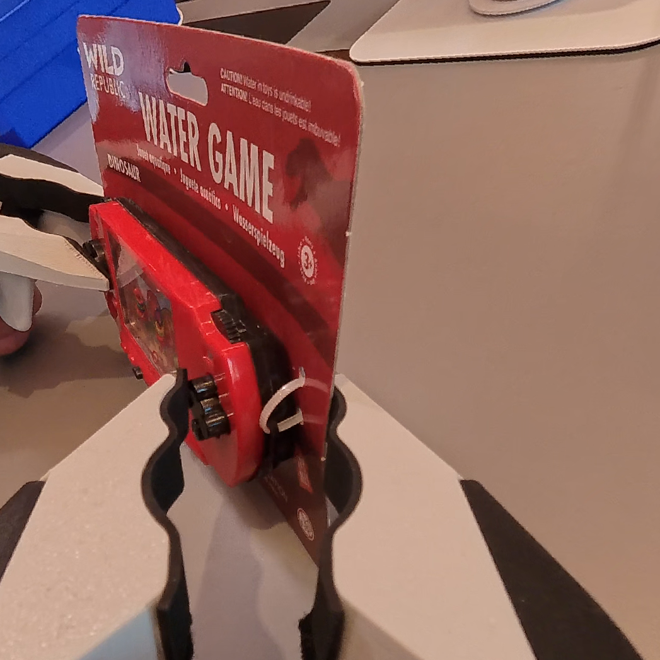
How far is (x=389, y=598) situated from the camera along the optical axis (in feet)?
0.222

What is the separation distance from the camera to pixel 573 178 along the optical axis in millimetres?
278

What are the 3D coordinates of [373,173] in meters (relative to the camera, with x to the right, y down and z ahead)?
(0.021, -0.089, 0.334)

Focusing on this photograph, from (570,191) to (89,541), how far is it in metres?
0.266

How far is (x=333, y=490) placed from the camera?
106mm

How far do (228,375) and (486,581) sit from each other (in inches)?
3.25

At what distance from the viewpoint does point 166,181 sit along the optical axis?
0.177m

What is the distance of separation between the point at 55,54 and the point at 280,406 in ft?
2.041

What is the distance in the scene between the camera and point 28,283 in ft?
0.751

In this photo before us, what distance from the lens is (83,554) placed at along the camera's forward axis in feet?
0.221

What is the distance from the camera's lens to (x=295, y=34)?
536 millimetres

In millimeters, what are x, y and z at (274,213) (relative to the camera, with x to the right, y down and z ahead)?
(-14, -26, 125)

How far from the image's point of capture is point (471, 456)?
18.7 centimetres

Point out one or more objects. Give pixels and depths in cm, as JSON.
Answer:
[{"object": "card", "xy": [225, 133], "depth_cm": 13.6}]
